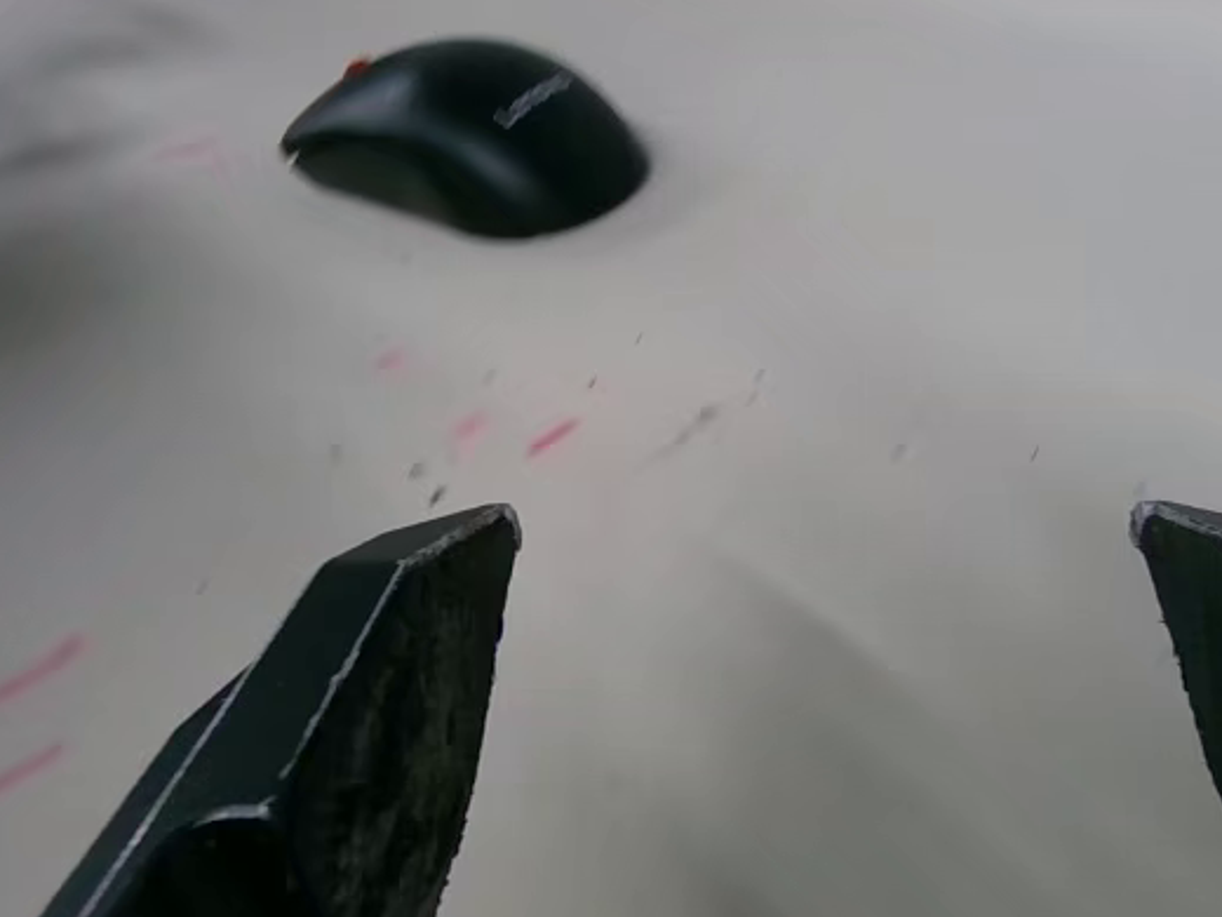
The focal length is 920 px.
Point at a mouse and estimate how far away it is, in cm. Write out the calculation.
Position in the image: (473, 135)
Endpoints: (331, 86), (637, 186)
Span in the image = √((637 - 331)² + (186 - 86)²) = 322 px
Real span ≈ 9.6 cm
Depth = focal length · real span / span in the image = 920 · 9.6 / 322 = 27.4 cm
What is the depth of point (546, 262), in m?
0.267
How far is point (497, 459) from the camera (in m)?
0.203
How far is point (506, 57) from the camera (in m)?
0.270
